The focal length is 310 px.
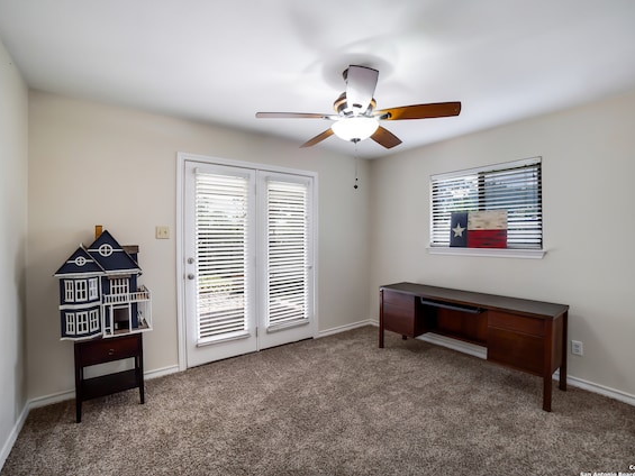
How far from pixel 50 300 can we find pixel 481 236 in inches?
155

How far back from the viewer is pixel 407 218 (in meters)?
3.99

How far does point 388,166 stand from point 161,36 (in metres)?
3.09

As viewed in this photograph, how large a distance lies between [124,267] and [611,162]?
3894mm

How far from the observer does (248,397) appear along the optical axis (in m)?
2.49

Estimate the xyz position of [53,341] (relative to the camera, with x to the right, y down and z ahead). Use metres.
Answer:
(-2.04, 0.80, 2.40)

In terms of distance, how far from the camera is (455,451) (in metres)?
1.88

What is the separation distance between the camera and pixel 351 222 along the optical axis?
4.28 metres

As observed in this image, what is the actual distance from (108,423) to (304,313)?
212 cm

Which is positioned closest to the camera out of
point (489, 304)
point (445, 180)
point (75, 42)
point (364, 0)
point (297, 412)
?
point (364, 0)

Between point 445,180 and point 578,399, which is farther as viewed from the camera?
point 445,180

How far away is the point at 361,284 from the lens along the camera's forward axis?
442 centimetres

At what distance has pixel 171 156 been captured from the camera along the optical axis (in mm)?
2905

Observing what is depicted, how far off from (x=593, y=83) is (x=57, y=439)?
4.37 meters

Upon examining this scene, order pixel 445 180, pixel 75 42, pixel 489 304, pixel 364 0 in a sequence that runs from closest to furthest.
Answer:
1. pixel 364 0
2. pixel 75 42
3. pixel 489 304
4. pixel 445 180

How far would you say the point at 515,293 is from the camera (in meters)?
3.05

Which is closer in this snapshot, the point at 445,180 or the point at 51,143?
the point at 51,143

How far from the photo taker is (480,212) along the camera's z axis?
3.33 m

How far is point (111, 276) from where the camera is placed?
91.7 inches

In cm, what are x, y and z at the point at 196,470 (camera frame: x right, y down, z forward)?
(-67, 129, 172)

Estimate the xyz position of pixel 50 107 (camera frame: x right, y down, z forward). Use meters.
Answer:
(-2.06, -1.01, 2.40)

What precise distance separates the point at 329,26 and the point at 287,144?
2004mm

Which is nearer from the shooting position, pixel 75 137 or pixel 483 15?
pixel 483 15
